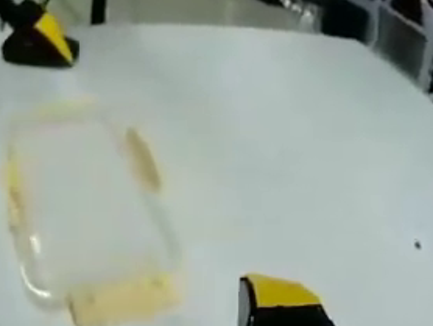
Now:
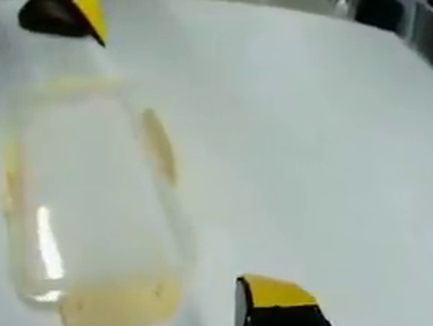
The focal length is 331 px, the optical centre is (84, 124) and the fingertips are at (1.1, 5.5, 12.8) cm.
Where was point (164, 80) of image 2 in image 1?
[141, 102]
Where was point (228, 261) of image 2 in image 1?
[217, 258]
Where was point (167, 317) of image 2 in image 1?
[167, 305]
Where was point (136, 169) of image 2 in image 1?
[123, 182]
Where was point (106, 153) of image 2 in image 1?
[94, 170]
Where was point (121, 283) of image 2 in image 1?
[122, 280]
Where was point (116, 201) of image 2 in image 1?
[107, 211]
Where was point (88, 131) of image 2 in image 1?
[75, 151]
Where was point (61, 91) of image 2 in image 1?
[47, 116]
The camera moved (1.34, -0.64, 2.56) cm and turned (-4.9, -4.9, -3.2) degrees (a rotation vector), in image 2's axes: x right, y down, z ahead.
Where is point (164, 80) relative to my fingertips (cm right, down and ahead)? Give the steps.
Match in image 1: (141, 102)
Lens distortion: small
With the camera's turn undone = (141, 102) rotated by (4.9, 4.9, 3.2) degrees = (173, 77)
Shift in x = 173 - 164 = 9 px, too small to triangulate
Estimated depth: about 31.5 cm
Right of the camera: about 7.8 cm
Down from the camera: about -4.3 cm
From the fingertips = (right, down, depth) - fingertips = (7.8, -4.3, 31.5) - (1.1, 5.5, 12.8) = (6.7, -9.8, 18.7) cm
Would closing now pinch that exact spot? no
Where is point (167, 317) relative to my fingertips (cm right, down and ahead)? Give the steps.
Match in image 1: (167, 305)
Lens distortion: large, but it mostly cancels out here
With the camera's turn undone = (167, 305) rotated by (4.9, 4.9, 3.2) degrees = (184, 278)
Shift in y = 278 - 317 = -39 px
Pixels from centre = 278 - 124 = 154 px
Depth = (focal length * move down - pixels from centre * move ahead) / shift = (331 * (-0.64) - 154 * 2.56) / (-39) = (-211.84 - 394.24) / (-39) = -606.08 / (-39) = 15.5 cm
Right of the camera: about 4.5 cm
Down from the camera: about 10.6 cm
From the fingertips = (right, down, depth) - fingertips = (4.5, 10.6, 15.5) - (1.1, 5.5, 12.8) = (3.4, 5.1, 2.7) cm
Would closing now pinch that exact spot? no
